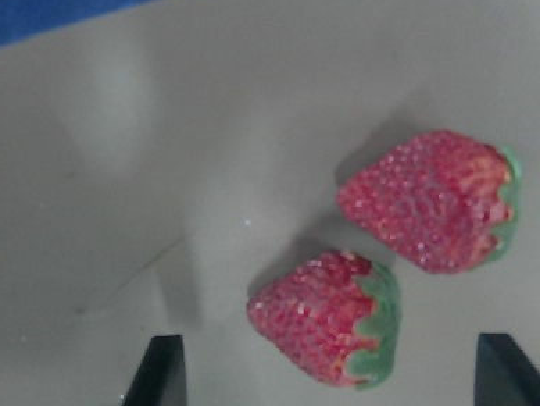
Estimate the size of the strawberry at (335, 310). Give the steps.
Real span ≈ 3.1 cm
Edge pixels: (292, 272), (391, 361)
Span in the image = sqrt((391 - 292)^2 + (361 - 272)^2) = 133 px
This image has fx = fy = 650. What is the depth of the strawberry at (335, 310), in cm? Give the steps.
Depth = focal length * real span / span in the image = 650 * 3.1 / 133 = 15.2 cm
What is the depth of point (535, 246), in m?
0.183
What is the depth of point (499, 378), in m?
0.133
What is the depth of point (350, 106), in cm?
14.2
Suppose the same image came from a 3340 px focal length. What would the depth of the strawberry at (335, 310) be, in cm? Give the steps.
Depth = focal length * real span / span in the image = 3340 * 3.1 / 133 = 77.8 cm
